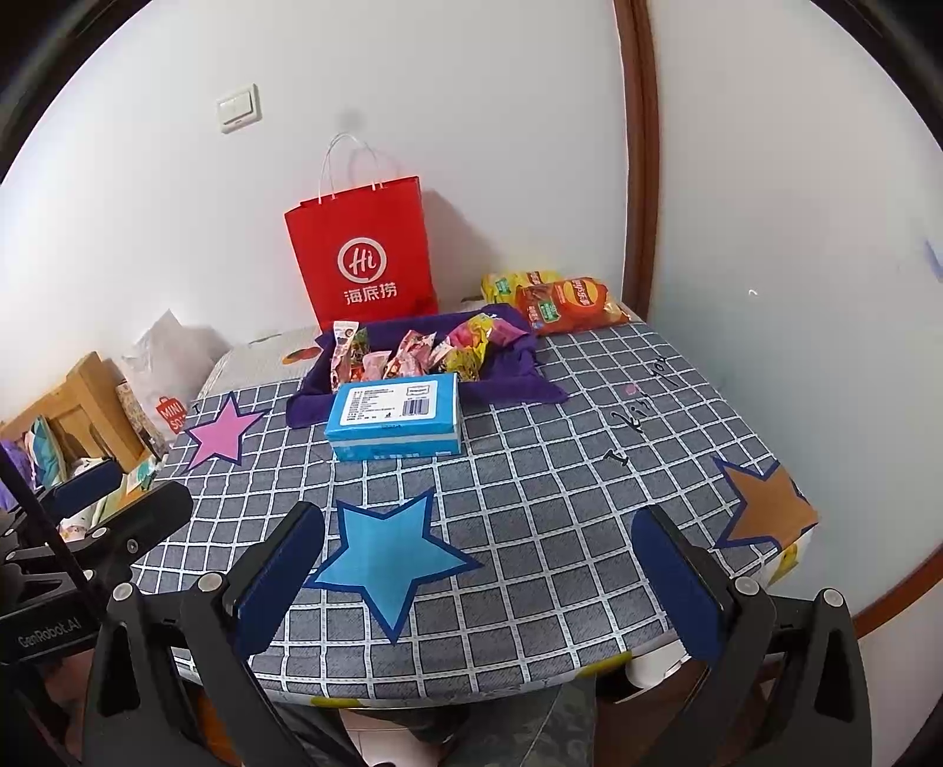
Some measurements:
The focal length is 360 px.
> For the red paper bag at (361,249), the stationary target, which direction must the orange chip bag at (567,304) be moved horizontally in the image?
Left
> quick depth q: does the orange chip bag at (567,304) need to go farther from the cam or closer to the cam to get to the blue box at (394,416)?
Closer
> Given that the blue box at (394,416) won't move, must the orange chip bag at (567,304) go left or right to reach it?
Left
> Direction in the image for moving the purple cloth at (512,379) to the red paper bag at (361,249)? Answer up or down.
Up
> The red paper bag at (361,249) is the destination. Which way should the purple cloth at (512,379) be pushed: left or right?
Left
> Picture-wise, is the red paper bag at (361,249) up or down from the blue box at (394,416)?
Up
